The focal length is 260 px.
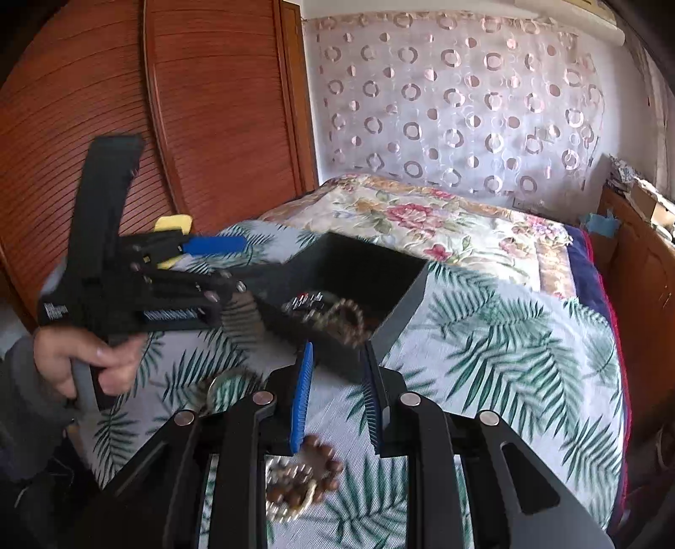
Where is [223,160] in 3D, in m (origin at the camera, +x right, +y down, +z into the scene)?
(-0.464, -0.510, 0.910)

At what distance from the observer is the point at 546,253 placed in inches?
30.83

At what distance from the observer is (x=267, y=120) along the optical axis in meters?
1.02

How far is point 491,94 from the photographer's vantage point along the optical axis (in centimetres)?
118.2

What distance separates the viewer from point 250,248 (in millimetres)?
413

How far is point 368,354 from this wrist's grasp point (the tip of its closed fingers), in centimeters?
2.7

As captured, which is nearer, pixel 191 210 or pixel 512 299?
pixel 512 299

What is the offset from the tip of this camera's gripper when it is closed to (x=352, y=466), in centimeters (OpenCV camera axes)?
(1.1, 9.6, 2.7)

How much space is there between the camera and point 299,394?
8.2 centimetres

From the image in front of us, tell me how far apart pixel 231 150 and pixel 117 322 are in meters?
1.07

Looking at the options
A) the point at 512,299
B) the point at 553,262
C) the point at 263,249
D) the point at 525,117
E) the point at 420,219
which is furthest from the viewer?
the point at 525,117

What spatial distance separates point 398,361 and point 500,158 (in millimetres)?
1929

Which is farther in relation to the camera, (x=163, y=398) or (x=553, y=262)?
(x=553, y=262)

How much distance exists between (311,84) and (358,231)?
175.2 cm

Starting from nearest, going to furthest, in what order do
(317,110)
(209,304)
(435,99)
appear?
(209,304)
(435,99)
(317,110)

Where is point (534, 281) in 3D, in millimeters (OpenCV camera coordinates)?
(647, -10, 667)

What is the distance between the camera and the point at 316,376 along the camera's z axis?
0.732ft

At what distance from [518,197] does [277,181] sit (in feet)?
5.57

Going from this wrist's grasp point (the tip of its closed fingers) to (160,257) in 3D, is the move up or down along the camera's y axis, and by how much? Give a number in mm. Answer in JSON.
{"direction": "up", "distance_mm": 58}

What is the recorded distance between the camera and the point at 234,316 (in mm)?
292

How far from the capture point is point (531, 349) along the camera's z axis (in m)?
0.21

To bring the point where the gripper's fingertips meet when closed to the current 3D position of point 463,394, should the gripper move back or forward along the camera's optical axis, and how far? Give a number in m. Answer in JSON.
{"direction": "forward", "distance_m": 0.060}

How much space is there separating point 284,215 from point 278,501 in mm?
1018

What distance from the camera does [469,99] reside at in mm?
1297

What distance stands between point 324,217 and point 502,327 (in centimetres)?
90.0

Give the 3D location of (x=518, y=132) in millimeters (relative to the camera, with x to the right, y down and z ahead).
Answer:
(1273, -1063, 1240)

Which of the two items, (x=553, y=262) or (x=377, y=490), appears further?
(x=553, y=262)
